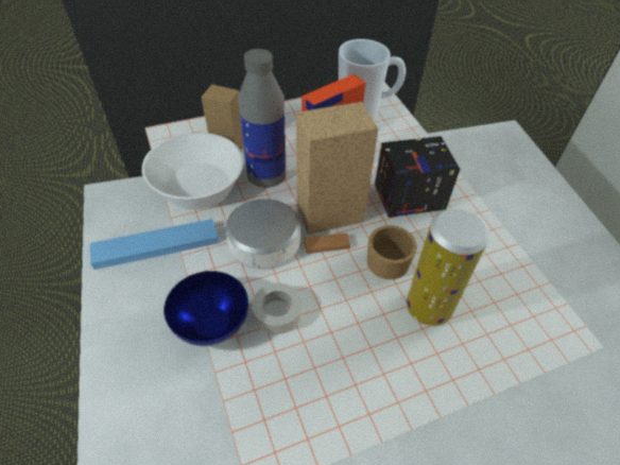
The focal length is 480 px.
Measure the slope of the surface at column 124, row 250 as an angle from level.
1 deg
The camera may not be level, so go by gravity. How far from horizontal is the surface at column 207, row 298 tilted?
39 deg
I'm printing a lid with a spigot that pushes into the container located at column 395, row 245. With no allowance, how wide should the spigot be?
4.7 centimetres
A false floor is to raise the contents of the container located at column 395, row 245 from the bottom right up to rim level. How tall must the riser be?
3.0 centimetres
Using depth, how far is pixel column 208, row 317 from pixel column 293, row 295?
9.3 centimetres
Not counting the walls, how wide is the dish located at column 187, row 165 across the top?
11.8 centimetres
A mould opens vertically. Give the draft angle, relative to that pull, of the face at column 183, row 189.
90 deg
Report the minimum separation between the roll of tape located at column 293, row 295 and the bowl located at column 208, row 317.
0.6 centimetres
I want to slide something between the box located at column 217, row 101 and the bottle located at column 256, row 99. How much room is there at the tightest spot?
2.7 centimetres
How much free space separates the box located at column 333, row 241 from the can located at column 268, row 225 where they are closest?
0.4 centimetres
